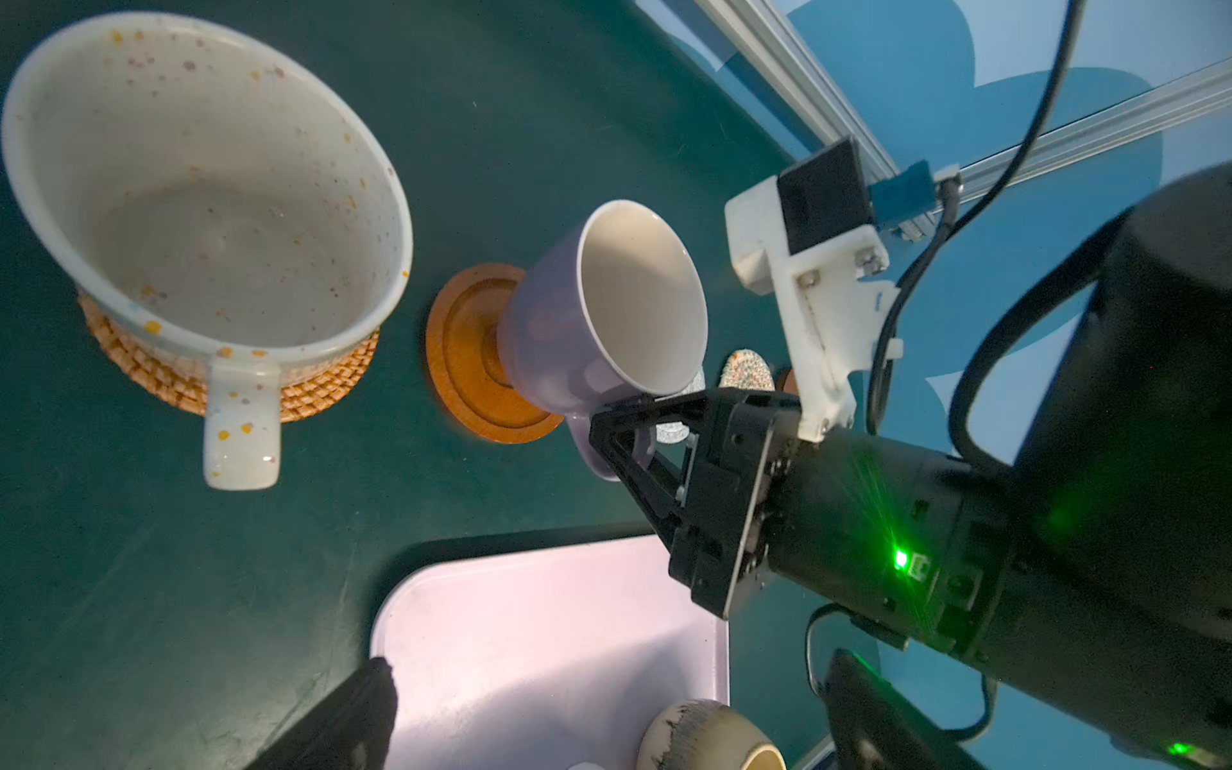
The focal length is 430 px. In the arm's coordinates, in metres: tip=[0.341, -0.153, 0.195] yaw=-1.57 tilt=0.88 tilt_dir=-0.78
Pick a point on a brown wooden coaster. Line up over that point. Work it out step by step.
Brown wooden coaster: pixel (467, 373)
Going straight down, the gripper lands at: (384, 551)
Offset right in the picture ≈ 0.038 m
Offset up in the picture ≈ 0.093 m
Picture right, in the arm's axes = (cos(yaw), sin(yaw)) = (cos(-1.57), sin(-1.57)) = (0.001, -1.000)
Picture up, in the arm's axes = (-sin(yaw), cos(yaw)) = (1.000, 0.001)
Move = offset right · picture right + offset up · picture up = 0.038 · (0.001, -1.000) + 0.093 · (1.000, 0.001) = (0.093, -0.038) m
Goal = tip + move = (0.341, -0.153) + (0.093, -0.038) = (0.434, -0.191) m
Distance to move = √(0.093² + (-0.038)²) = 0.100 m
Lined up already (within 0.02 m)? 0.100 ≥ 0.02, so no
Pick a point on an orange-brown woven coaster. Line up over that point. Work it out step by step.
Orange-brown woven coaster: pixel (319, 390)
Going straight down, the gripper lands at: (384, 551)
Offset right in the picture ≈ -0.035 m
Offset up in the picture ≈ 0.077 m
Picture right, in the arm's axes = (cos(yaw), sin(yaw)) = (cos(-1.57), sin(-1.57)) = (0.001, -1.000)
Picture up, in the arm's axes = (-sin(yaw), cos(yaw)) = (1.000, 0.001)
Move = offset right · picture right + offset up · picture up = -0.035 · (0.001, -1.000) + 0.077 · (1.000, 0.001) = (0.077, 0.035) m
Goal = tip + move = (0.341, -0.153) + (0.077, 0.035) = (0.418, -0.118) m
Distance to move = √(0.077² + 0.035²) = 0.085 m
Lined up already (within 0.02 m)? 0.085 ≥ 0.02, so no
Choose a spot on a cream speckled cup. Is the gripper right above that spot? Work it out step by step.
Cream speckled cup: pixel (199, 199)
Going straight down, the gripper lands at: (384, 551)
Offset right in the picture ≈ -0.082 m
Offset up in the picture ≈ 0.148 m
Picture right, in the arm's axes = (cos(yaw), sin(yaw)) = (cos(-1.57), sin(-1.57)) = (0.001, -1.000)
Picture up, in the arm's axes = (-sin(yaw), cos(yaw)) = (1.000, 0.001)
Move = offset right · picture right + offset up · picture up = -0.082 · (0.001, -1.000) + 0.148 · (1.000, 0.001) = (0.148, 0.082) m
Goal = tip + move = (0.341, -0.153) + (0.148, 0.082) = (0.489, -0.071) m
Distance to move = √(0.148² + 0.082²) = 0.169 m
Lined up (within 0.02 m)? 0.169 ≥ 0.02, so no
